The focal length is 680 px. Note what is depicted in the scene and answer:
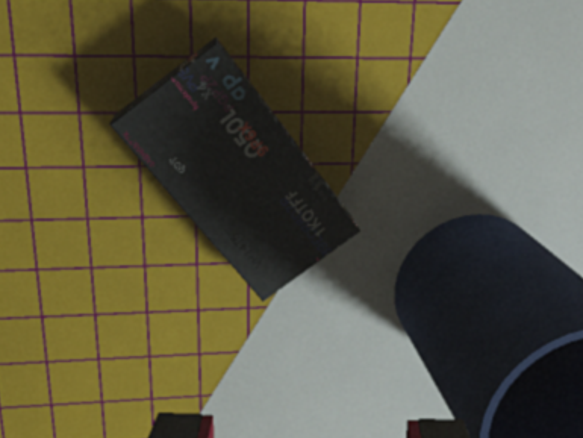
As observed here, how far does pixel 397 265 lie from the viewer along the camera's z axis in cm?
33.5

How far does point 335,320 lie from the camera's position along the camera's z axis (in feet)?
1.120

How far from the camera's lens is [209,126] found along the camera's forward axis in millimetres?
278

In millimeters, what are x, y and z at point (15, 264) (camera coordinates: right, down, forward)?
(-125, 20, 311)

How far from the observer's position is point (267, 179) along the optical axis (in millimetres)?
289

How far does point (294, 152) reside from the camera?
286 millimetres

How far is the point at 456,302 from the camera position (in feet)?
0.907

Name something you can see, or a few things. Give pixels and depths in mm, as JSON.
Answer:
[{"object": "mug", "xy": [568, 399], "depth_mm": 301}, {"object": "box", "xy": [235, 170], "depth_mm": 286}]

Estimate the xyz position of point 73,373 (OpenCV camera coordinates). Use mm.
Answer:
(-106, 75, 334)

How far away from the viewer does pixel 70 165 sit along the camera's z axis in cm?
29.8

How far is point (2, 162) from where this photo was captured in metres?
0.294
